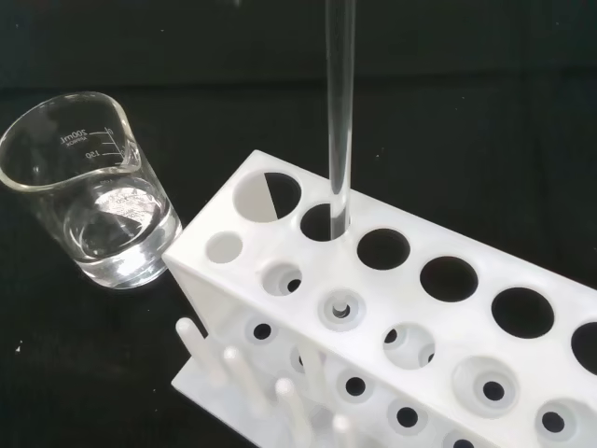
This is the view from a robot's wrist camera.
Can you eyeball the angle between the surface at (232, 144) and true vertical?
90 deg
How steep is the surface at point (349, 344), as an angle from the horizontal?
2 deg
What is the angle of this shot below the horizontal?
54 deg
